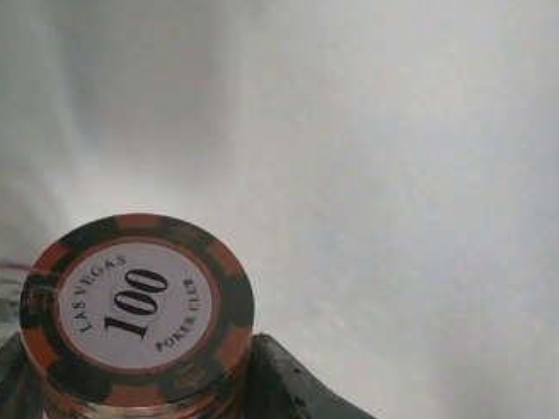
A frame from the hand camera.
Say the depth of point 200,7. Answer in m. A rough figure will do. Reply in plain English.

Relative to the camera, point 200,7 sits at a depth of 0.17 meters.

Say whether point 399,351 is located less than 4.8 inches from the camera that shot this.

no

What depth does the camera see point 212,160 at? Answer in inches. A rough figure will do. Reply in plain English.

Along the camera's viewing axis, point 212,160 is 7 inches out.

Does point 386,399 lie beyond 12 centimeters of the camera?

yes

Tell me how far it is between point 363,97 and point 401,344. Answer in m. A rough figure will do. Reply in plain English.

The actual distance between point 363,97 and point 401,344 is close to 0.08 meters.

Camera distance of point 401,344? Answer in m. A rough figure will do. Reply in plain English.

Point 401,344 appears at a camera distance of 0.22 meters.

